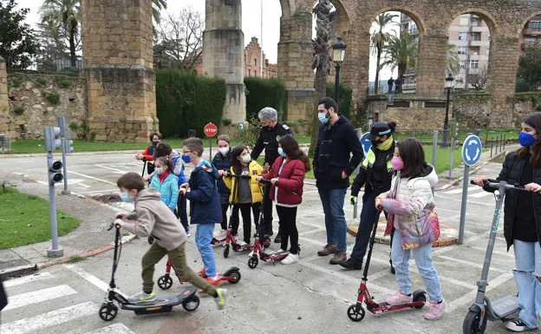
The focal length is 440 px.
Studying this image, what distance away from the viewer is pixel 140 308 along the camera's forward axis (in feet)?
14.1

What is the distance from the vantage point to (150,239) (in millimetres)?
4969

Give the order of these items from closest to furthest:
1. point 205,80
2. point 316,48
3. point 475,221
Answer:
point 475,221
point 316,48
point 205,80

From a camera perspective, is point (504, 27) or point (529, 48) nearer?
point (504, 27)

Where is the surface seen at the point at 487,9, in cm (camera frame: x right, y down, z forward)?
(1937, -1399, 3941)

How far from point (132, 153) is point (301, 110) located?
15.9 m

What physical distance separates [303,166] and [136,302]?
8.76ft

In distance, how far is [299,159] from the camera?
5945 mm

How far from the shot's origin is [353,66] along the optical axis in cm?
3797

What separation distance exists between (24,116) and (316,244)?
2259cm

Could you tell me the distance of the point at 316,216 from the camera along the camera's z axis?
30.4 feet

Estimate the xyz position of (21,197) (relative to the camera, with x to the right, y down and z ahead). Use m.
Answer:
(-5.64, 0.69, 10.01)

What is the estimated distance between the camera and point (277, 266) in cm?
595

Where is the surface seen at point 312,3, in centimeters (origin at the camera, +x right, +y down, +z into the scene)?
(310, -1207, 3256)

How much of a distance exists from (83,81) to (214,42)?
8.70 meters

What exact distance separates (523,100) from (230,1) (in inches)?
1161

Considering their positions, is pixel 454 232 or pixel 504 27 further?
pixel 504 27

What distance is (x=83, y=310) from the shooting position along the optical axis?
456cm

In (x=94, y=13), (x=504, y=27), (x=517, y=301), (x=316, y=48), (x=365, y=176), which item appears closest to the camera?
(x=517, y=301)

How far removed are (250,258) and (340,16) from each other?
34.1 m

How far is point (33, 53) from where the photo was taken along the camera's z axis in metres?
29.0

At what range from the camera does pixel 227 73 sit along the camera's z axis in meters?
30.4

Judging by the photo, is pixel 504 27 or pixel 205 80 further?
pixel 504 27
